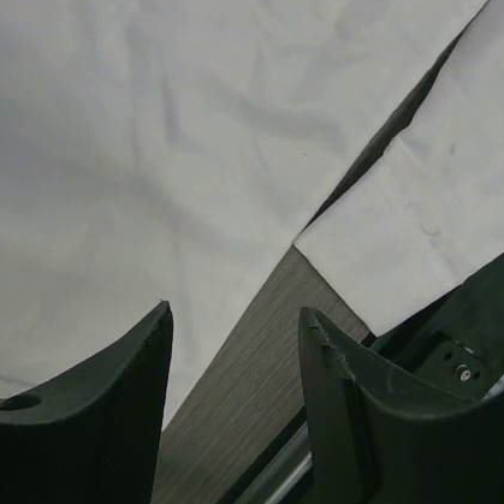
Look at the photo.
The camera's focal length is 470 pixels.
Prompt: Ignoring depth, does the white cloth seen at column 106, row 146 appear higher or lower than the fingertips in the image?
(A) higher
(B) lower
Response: A

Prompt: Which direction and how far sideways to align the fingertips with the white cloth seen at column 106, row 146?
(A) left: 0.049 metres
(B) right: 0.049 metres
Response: A

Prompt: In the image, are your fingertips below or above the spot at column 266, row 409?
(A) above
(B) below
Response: A

